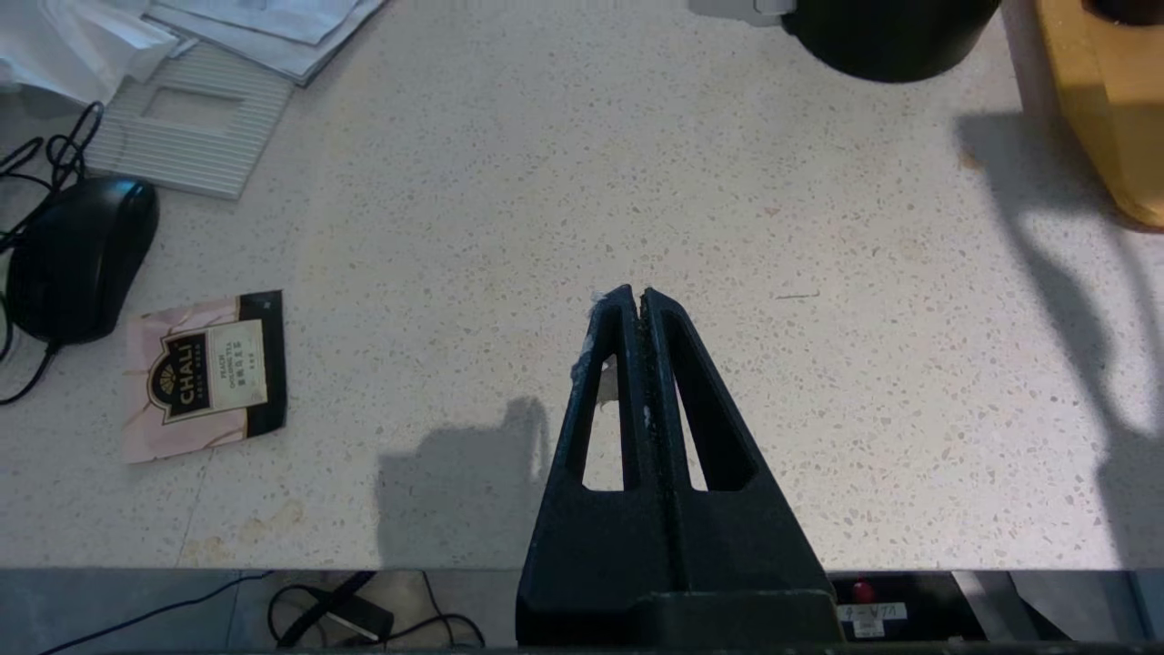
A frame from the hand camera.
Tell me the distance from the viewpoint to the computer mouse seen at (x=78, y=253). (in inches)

It's 14.1 in away.

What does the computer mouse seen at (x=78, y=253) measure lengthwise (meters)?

I'd put the computer mouse seen at (x=78, y=253) at 0.111 m.

